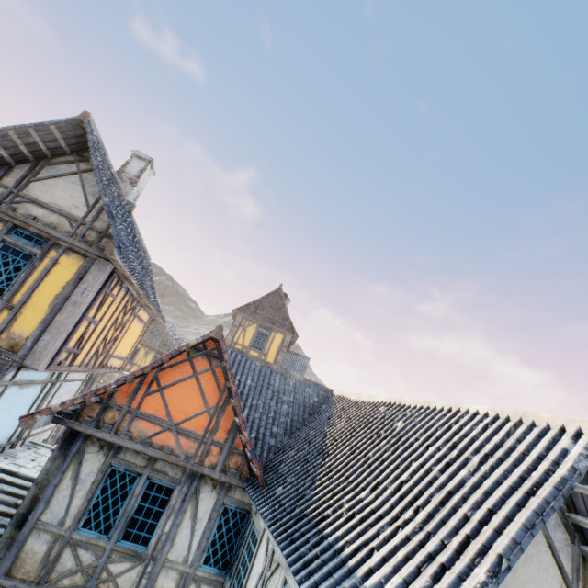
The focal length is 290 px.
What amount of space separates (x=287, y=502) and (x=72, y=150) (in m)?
10.2

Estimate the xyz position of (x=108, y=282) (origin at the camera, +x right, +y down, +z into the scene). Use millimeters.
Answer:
(-5116, -317, 8125)

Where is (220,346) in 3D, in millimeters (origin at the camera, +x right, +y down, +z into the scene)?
(-1775, 1268, 7055)

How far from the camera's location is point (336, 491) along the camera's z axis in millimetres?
4922

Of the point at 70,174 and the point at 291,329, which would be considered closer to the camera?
the point at 70,174

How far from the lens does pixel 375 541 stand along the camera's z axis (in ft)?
11.9

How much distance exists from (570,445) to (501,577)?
1.85m

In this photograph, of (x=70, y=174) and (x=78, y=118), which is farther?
(x=70, y=174)

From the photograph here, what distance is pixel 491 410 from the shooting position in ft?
15.9

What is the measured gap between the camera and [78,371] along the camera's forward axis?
29.3 ft

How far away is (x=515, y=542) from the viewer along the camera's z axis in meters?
2.79

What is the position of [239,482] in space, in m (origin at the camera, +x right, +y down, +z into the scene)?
(-1.25, 4.32, 6.73)

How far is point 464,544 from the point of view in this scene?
3.03 metres

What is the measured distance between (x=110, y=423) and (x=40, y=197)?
6.17m

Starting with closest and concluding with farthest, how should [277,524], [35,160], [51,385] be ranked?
[277,524]
[35,160]
[51,385]

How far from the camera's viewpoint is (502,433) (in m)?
4.25

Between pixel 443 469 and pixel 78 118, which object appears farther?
pixel 78 118

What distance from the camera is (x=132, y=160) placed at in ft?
39.6

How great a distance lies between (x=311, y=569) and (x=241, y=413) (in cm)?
333

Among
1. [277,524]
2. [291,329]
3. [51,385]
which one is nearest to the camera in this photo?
[277,524]

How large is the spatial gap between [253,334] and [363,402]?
12972 mm

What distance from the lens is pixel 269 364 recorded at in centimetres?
1015

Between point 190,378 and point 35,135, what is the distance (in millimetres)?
7151
